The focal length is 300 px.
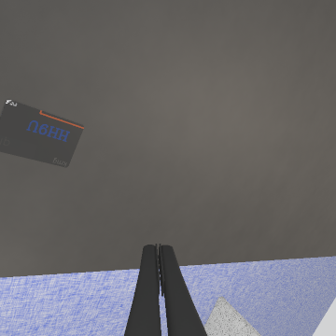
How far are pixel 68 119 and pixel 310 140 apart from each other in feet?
1.671

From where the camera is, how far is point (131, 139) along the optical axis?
1.264ft

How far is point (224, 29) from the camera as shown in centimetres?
40.2

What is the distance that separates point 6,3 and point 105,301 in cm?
163.8

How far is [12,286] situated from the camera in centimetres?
124.5

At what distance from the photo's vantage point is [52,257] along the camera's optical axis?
1.265ft

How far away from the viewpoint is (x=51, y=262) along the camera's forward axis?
388mm

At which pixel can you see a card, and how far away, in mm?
(35,134), 310 mm

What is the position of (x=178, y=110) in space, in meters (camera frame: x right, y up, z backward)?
(0.013, 0.077, -0.411)

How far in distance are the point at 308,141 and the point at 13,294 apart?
1.287 meters

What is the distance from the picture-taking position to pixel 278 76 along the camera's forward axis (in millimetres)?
504

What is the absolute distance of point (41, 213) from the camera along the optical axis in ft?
1.150

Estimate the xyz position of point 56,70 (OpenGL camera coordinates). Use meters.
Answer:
(-0.113, 0.099, -0.298)

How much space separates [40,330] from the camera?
1.435m
